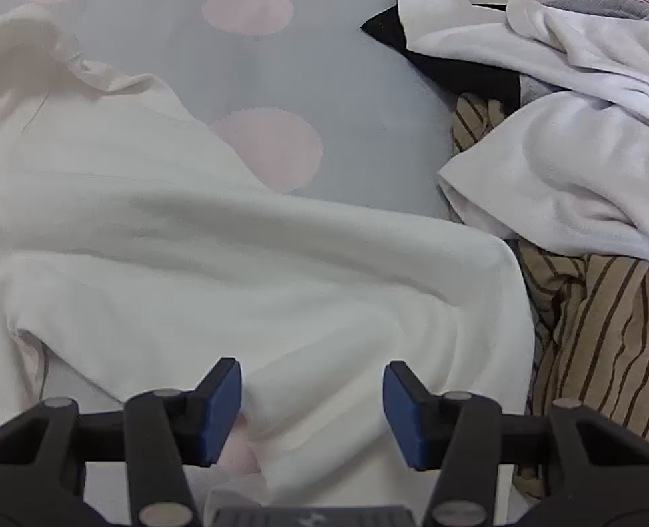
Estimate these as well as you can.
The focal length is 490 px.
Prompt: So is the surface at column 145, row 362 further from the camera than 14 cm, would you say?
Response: yes

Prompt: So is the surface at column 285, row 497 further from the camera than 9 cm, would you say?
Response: yes

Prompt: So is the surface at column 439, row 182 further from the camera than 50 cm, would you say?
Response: no

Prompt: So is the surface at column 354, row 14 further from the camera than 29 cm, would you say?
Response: yes

